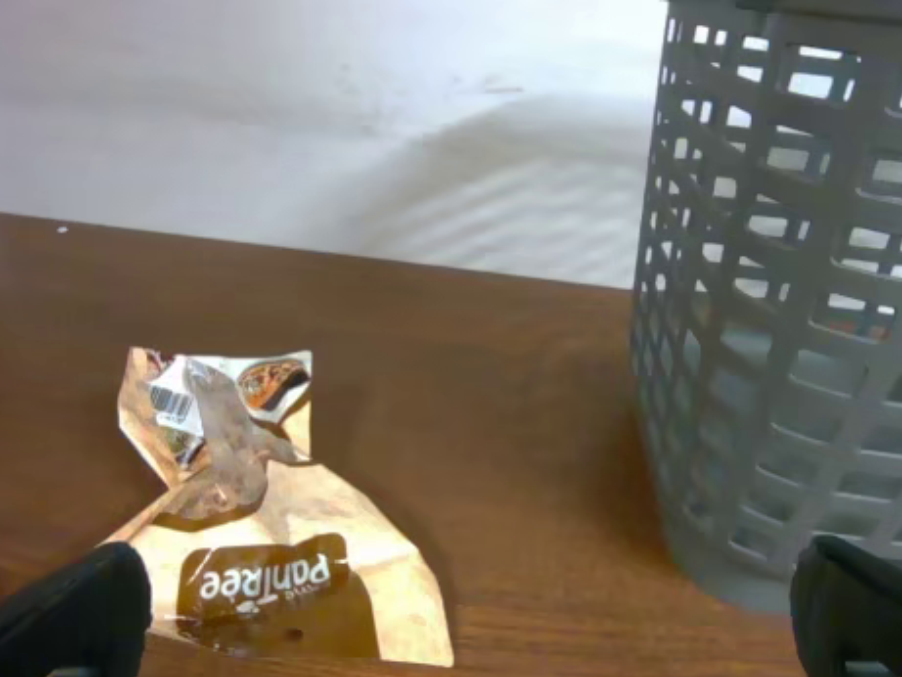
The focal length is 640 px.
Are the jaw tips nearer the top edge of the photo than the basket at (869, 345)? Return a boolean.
false

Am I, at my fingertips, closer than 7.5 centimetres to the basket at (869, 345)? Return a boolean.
false

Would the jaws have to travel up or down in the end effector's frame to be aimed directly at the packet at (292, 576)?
down

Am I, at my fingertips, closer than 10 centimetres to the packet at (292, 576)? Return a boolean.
false

